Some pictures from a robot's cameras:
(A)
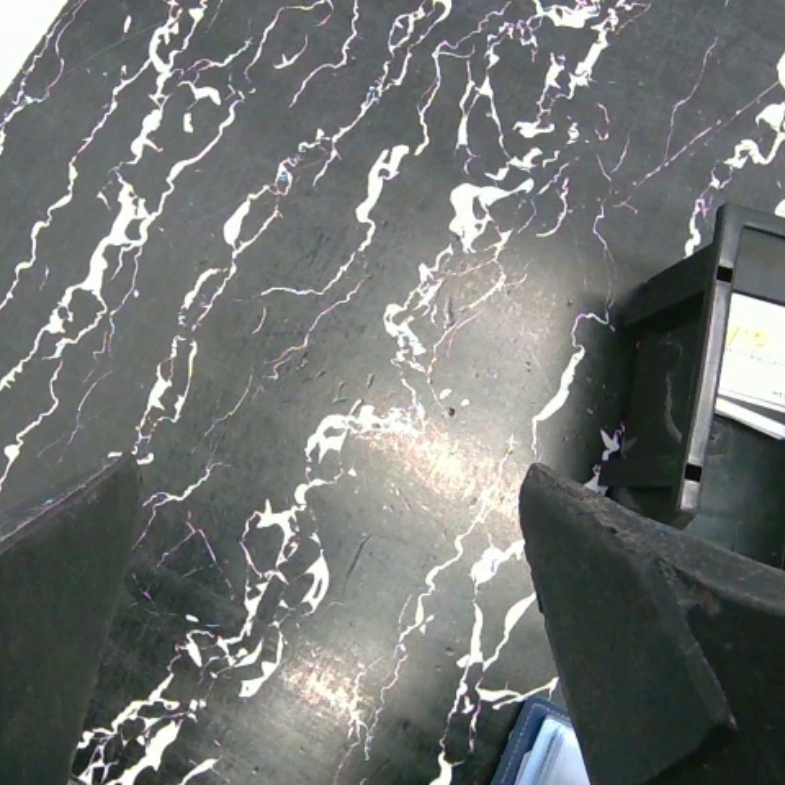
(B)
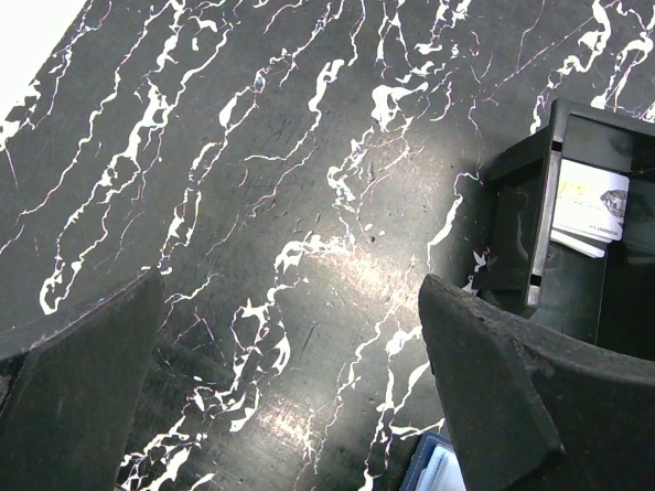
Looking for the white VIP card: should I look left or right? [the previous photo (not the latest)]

Right

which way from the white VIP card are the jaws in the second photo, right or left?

Left

